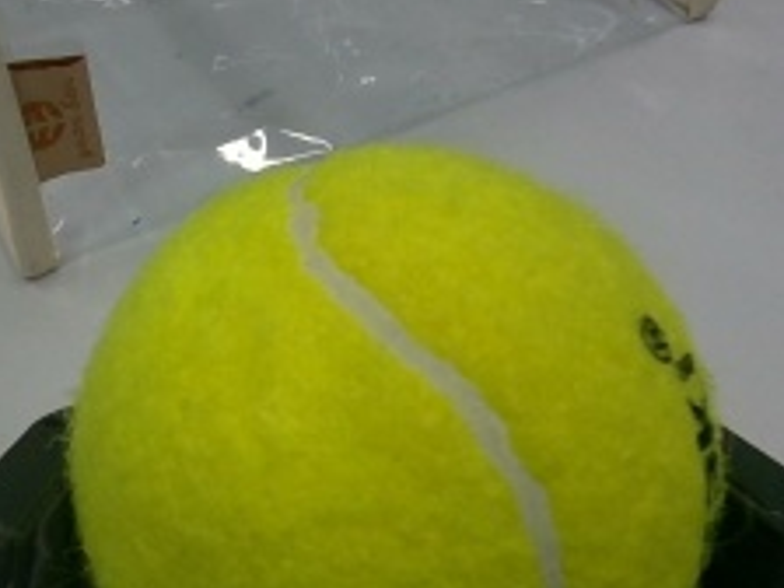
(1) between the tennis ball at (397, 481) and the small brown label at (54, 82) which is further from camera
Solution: The small brown label.
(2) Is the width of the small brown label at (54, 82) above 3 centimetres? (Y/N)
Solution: N.
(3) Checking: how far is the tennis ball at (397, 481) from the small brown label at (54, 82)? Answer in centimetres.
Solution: 15 centimetres.
